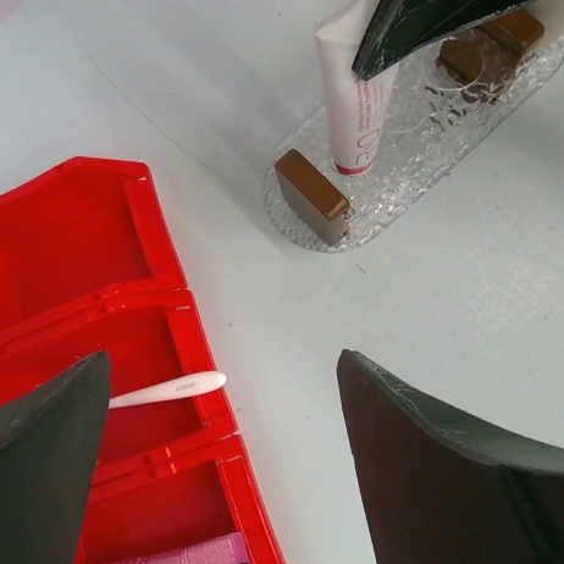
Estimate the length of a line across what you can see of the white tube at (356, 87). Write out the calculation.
True size ≈ 3.5 cm
Edges: (324, 92), (392, 82)
Size in the image = √((392 − 324)² + (92 − 82)²) = 69 px
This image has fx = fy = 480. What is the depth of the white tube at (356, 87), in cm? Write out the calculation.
Depth = focal length × true size / size in the image = 480 × 3.5 / 69 = 24.3 cm
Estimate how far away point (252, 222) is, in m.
0.418
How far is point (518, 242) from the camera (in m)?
0.368
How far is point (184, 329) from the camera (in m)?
0.377
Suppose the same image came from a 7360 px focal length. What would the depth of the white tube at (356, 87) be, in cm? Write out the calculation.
Depth = focal length × true size / size in the image = 7360 × 3.5 / 69 = 373.3 cm
